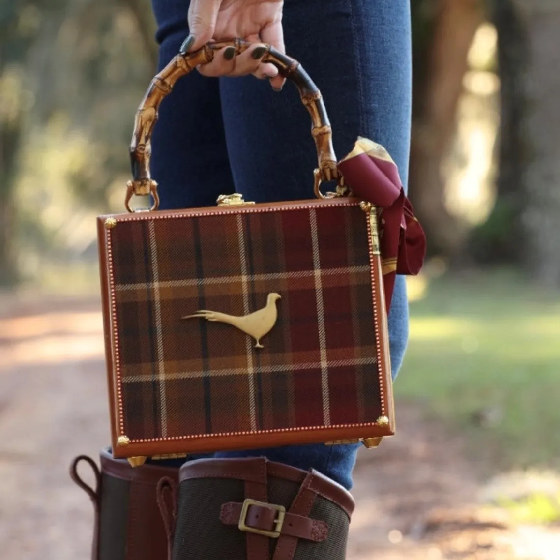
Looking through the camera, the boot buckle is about 48.0 inches away.
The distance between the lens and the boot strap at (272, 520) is 48.2 inches.
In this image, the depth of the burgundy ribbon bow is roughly 46.2 inches.
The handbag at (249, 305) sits 45.8 inches from the camera.
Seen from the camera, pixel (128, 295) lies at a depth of 45.9 inches.
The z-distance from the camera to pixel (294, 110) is 48.7 inches.
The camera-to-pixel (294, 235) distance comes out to 46.2 inches.
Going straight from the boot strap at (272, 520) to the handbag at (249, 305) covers 7.6 inches.
